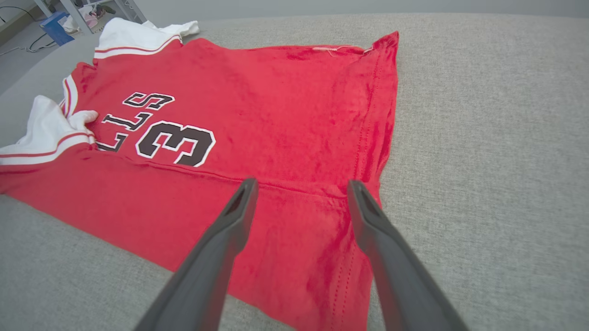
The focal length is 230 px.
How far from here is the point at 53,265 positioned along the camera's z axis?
188 millimetres

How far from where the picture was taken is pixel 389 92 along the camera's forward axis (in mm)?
195

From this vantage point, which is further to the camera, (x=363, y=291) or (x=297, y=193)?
(x=297, y=193)

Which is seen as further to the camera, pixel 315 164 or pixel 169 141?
pixel 169 141

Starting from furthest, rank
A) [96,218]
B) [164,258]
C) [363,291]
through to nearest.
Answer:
[96,218] → [164,258] → [363,291]

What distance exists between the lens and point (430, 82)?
0.201 meters

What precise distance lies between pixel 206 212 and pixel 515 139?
0.238 meters

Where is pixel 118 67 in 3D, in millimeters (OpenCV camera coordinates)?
(-236, -133, 300)

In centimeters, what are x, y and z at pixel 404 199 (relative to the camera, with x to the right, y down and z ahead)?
(7.6, 2.4, 15.4)

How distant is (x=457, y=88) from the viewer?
193 millimetres

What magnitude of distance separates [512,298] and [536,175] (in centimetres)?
8.5

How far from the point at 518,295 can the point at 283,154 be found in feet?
0.558

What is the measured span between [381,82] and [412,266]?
6.93 inches

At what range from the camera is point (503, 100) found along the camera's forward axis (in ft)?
0.589

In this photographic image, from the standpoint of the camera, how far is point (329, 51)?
23.5 cm

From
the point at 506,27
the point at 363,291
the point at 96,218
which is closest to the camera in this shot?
the point at 363,291

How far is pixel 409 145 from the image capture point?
0.567 feet

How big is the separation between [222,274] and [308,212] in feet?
0.319

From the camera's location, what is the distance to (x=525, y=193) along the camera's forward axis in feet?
0.464

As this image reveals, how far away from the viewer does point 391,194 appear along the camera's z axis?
0.157 meters

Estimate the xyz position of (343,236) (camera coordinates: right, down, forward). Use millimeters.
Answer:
(33, 46, 145)

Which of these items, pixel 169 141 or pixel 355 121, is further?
pixel 169 141

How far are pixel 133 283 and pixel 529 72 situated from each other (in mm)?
375
